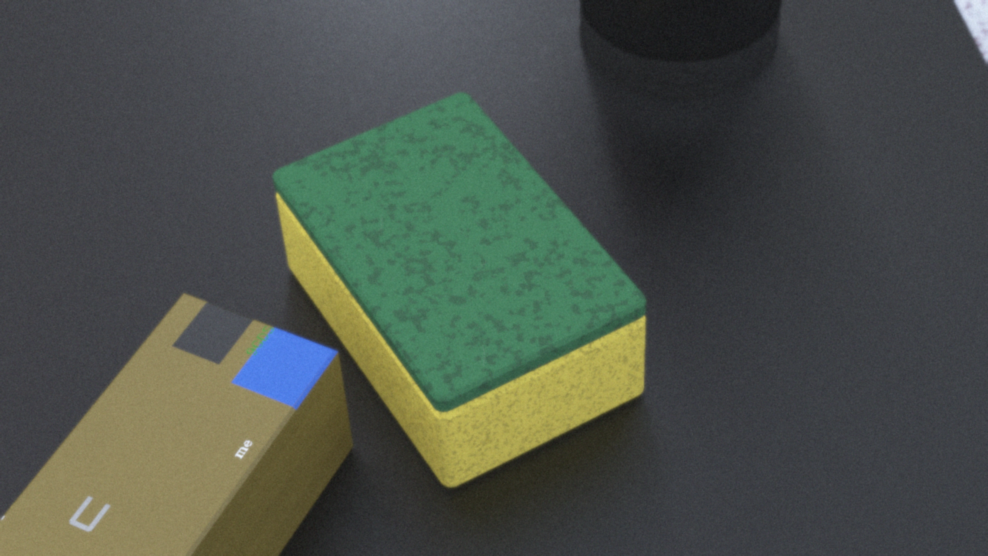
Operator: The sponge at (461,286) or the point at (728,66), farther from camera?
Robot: My answer is the point at (728,66).
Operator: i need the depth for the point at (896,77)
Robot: 554 mm.
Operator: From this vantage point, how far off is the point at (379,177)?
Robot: Looks like 483 mm.
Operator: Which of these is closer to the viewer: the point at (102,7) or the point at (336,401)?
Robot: The point at (336,401) is closer to the camera.
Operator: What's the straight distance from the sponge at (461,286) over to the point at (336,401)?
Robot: Roughly 41 mm in a straight line.
